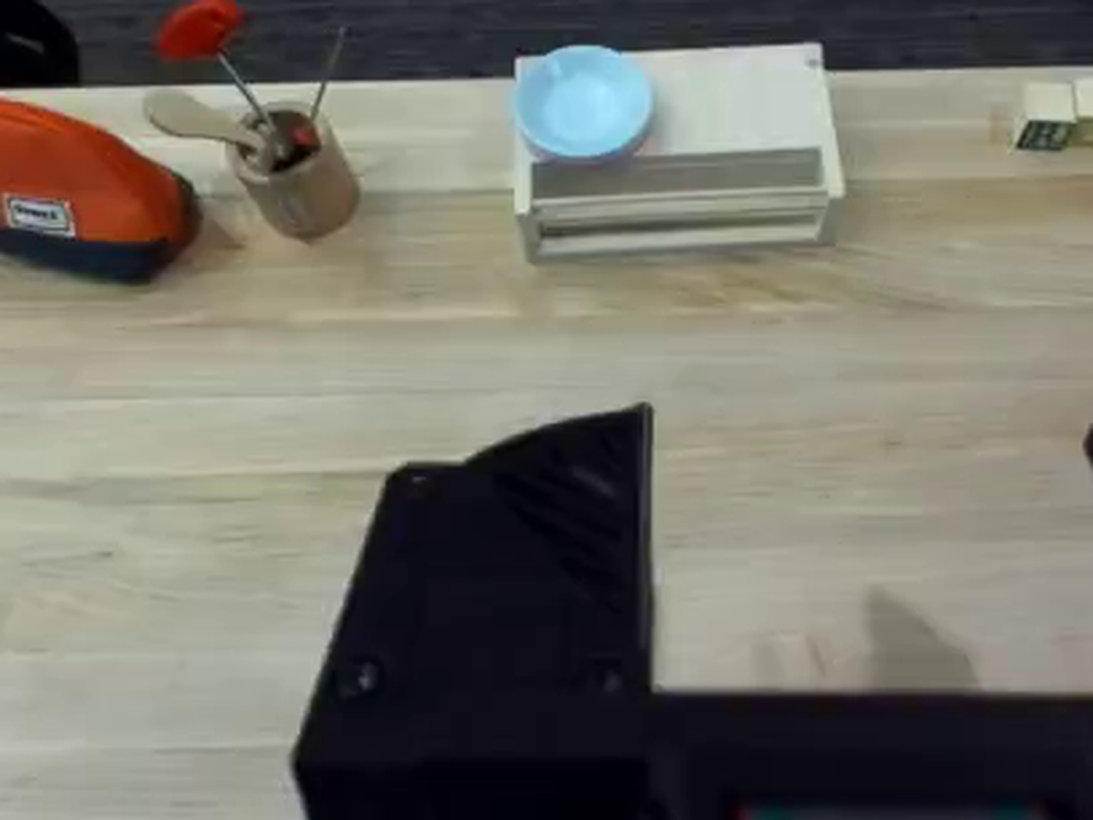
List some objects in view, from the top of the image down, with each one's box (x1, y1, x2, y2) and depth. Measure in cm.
white wooden box: [514, 43, 844, 260]; 56.1 cm
light blue bowl: [514, 46, 654, 163]; 55.9 cm
wooden alphabet block: [1013, 83, 1077, 153]; 59.9 cm
wooden spoon: [142, 88, 268, 155]; 52.5 cm
wooden cup: [225, 102, 359, 241]; 57.2 cm

